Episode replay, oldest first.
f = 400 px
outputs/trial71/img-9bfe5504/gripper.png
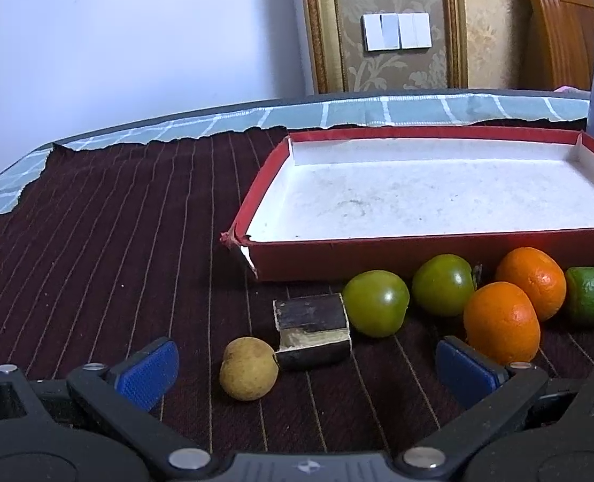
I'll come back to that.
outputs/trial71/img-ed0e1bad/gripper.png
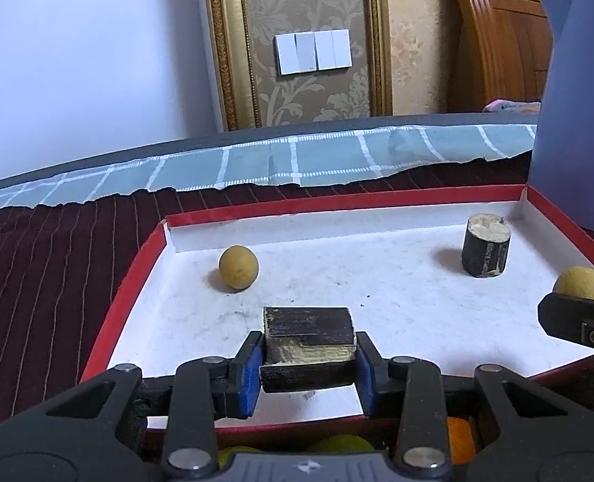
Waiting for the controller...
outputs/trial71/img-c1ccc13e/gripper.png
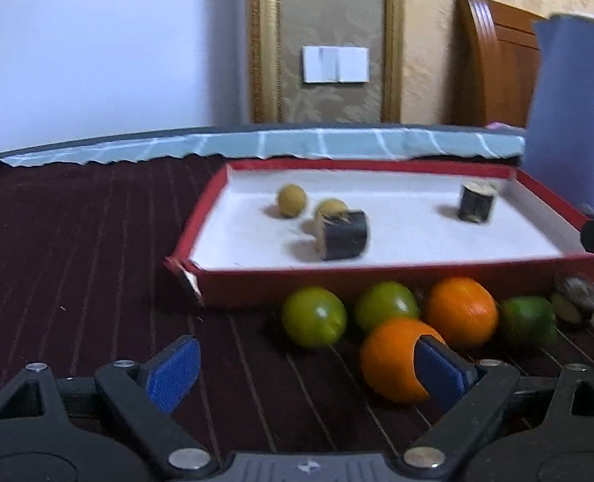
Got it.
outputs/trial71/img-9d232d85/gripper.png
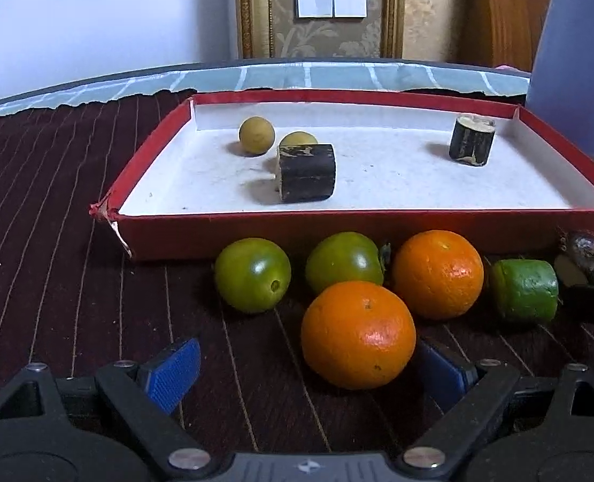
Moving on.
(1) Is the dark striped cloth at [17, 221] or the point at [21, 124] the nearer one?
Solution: The dark striped cloth at [17, 221]
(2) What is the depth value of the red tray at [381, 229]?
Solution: 0.186 meters
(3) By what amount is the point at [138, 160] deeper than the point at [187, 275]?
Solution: 0.035 meters
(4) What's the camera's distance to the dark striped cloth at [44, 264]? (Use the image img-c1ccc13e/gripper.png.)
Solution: 0.292 meters
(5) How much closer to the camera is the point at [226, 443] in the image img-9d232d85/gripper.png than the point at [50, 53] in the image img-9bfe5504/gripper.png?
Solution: 0.667 meters
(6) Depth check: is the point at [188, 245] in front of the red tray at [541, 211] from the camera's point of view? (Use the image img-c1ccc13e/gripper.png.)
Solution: Yep
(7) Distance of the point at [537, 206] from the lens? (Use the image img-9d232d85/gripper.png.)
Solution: 0.247 meters
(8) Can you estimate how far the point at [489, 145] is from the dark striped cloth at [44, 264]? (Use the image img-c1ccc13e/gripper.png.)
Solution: 0.643 meters
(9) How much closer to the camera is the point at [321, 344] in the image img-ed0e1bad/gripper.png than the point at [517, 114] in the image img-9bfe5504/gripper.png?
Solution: 0.371 meters
